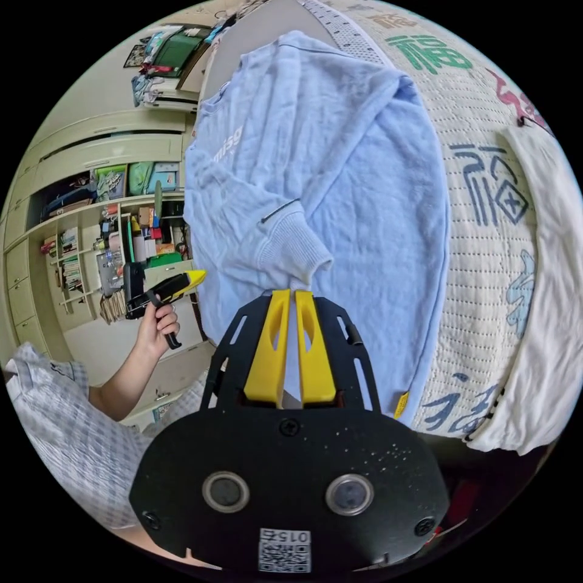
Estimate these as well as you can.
- Depth order question: does pixel (426, 218) come after pixel (412, 299) going away from the camera? Return a boolean.
- false
- Estimate how far from the lens pixel (380, 372) is. (in centimetres)
- 19.4 cm
- From the camera's point of view, is pixel (176, 358) or pixel (197, 335) farther away?
- pixel (197, 335)
- the depth at pixel (304, 188)? (in centimetres)
- 16.8 cm
